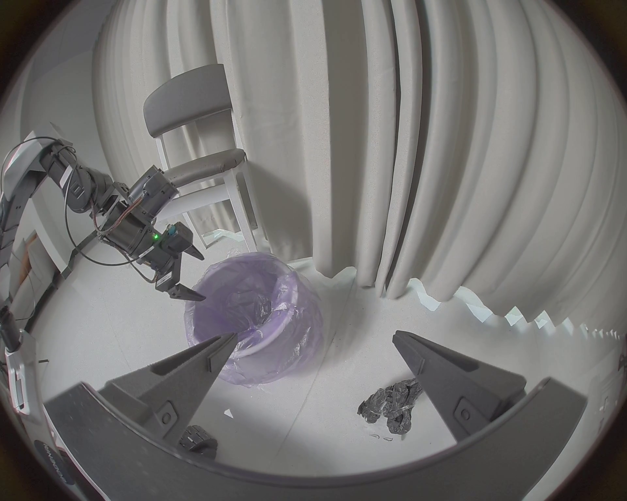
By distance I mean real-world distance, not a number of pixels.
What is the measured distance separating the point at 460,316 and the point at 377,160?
1.857 ft

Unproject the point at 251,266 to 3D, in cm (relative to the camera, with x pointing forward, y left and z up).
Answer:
(36.1, 13.6, -3.6)

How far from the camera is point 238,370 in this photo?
199mm

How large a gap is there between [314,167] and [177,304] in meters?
0.720

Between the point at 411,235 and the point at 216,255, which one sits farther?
the point at 216,255

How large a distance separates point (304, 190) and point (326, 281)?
32.3cm

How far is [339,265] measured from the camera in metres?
0.574

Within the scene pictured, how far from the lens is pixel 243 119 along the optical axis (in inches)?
13.50

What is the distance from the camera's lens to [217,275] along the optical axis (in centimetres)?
34.6

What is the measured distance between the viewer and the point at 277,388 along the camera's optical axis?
352 millimetres

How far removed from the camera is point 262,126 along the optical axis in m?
0.364

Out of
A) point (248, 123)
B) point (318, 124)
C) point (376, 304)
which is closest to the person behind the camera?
point (318, 124)

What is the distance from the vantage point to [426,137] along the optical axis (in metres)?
0.233

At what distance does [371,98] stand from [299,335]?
43.9 cm

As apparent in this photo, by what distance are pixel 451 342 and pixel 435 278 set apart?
20.7 centimetres

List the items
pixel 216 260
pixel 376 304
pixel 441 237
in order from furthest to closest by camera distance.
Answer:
pixel 216 260 > pixel 376 304 > pixel 441 237

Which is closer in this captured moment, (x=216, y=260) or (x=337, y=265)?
(x=337, y=265)

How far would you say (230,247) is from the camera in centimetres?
81.4

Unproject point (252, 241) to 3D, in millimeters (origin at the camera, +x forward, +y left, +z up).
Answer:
(466, 171, 27)

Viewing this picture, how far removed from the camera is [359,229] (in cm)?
50.6

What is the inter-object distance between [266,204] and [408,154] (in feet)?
1.338

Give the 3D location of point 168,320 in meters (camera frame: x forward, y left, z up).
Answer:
(0.498, 0.555, -0.268)

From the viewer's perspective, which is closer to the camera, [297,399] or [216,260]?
[297,399]
